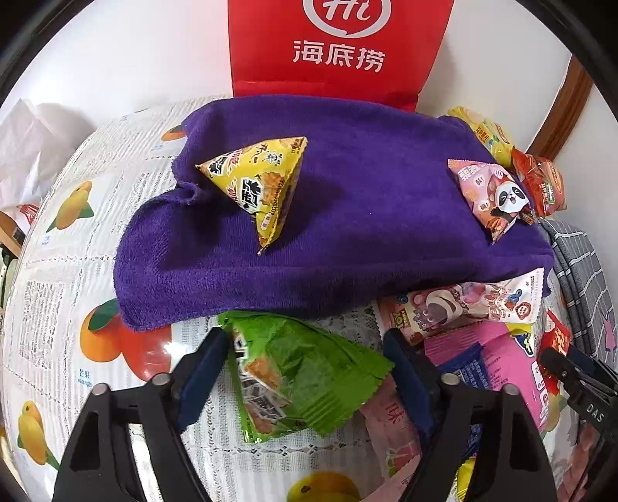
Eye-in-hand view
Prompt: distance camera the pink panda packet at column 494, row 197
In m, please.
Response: 0.162 meters.

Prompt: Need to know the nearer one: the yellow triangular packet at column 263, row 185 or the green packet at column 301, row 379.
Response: The green packet.

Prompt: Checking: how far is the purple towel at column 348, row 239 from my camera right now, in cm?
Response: 15.7 centimeters.

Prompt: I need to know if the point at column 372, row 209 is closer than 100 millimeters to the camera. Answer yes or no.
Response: No.

